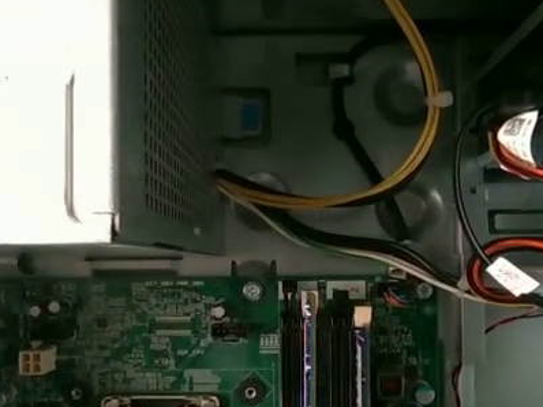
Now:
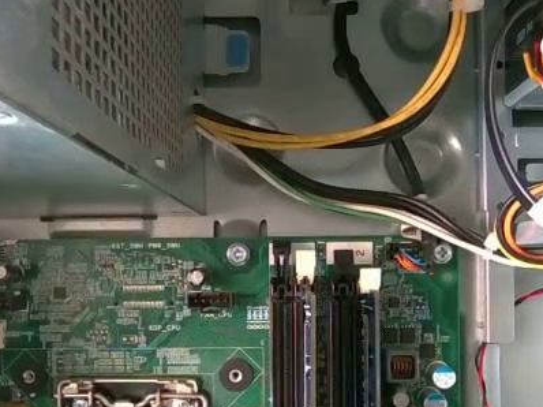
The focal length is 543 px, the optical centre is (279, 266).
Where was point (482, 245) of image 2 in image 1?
[455, 285]
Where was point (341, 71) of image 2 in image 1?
[339, 134]
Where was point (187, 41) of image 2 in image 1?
[212, 119]
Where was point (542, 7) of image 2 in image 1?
[498, 108]
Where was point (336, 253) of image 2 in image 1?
[334, 292]
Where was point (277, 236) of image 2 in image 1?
[286, 276]
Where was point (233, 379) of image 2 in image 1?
[249, 395]
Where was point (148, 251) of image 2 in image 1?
[176, 288]
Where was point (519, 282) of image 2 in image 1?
[488, 313]
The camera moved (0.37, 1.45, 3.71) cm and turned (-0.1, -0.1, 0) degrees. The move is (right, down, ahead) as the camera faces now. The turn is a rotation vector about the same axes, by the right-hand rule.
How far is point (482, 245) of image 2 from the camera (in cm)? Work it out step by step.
Match in image 1: (455, 285)
Lens distortion: small
With the camera's turn undone = (455, 285) rotated by (0.1, 0.1, 0) degrees = (456, 284)
Parallax in y = 284 - 245 = 39 px
Pixels from centre = 284 - 266 = 18 px
Depth = (focal length * move down - pixels from centre * move ahead) / parallax = (543 * 1.45 - 18 * 3.71) / 39 = (787.35 - 66.78) / 39 = 720.57 / 39 = 18.5 cm
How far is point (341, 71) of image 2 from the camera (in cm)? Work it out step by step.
Match in image 1: (339, 134)
Lens distortion: small
With the camera's turn undone = (339, 134) rotated by (0.1, 0.1, 0) degrees = (340, 133)
Parallax in y = 133 - 71 = 62 px
Pixels from centre = 133 - 266 = -133 px
Depth = (focal length * move down - pixels from centre * move ahead) / parallax = (543 * 1.45 - (-133) * 3.71) / 62 = (787.35 - (-493.43)) / 62 = 1280.78 / 62 = 20.7 cm
